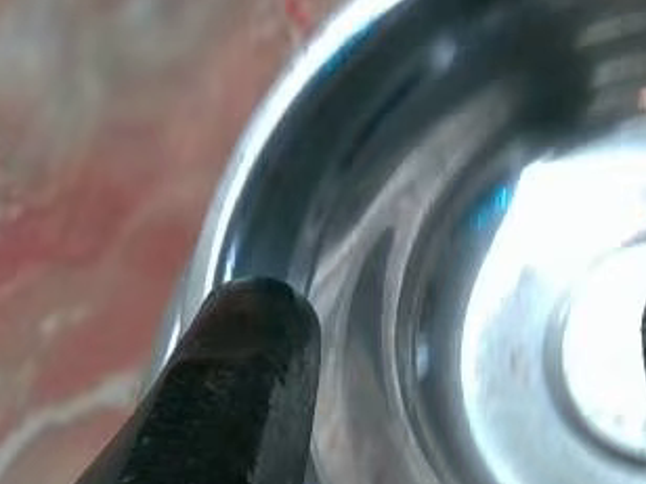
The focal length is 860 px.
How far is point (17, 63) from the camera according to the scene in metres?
0.323

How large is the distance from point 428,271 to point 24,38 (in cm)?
22.0

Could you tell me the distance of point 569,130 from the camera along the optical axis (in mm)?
168

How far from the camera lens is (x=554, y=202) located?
169 millimetres

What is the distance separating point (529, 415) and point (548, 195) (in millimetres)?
45

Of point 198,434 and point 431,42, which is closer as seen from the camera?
point 198,434

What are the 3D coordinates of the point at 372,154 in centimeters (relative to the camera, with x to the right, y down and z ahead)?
(1.0, -1.7, 16.5)

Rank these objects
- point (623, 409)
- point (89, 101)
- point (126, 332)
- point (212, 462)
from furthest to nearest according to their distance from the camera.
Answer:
point (89, 101)
point (126, 332)
point (623, 409)
point (212, 462)

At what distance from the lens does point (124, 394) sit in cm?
22.2

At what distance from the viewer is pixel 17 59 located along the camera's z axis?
324mm

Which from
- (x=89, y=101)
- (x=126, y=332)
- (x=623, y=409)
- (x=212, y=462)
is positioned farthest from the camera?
(x=89, y=101)

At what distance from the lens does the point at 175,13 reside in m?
0.287

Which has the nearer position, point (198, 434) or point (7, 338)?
point (198, 434)

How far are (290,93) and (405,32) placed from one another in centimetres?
2.5

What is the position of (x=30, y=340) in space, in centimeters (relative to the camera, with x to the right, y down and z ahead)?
(-8.2, 2.8, 25.0)

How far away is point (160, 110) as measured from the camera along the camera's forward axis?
268 millimetres

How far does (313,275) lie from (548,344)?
0.155 ft

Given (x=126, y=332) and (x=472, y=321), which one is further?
(x=126, y=332)

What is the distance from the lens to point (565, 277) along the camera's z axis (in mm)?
164

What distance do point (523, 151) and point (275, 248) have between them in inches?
2.15

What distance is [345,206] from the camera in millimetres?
165

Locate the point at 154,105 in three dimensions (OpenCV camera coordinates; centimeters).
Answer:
(-5.1, -4.2, 27.1)

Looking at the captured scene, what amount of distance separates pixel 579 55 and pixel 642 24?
13mm
